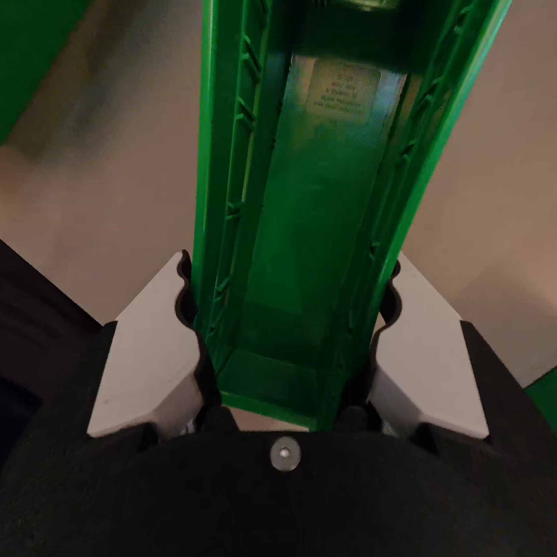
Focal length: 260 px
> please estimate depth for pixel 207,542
1.6 in
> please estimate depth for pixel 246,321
8.5 in
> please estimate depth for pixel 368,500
1.7 in
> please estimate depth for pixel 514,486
1.9 in
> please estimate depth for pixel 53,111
8.1 in
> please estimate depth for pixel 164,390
2.6 in
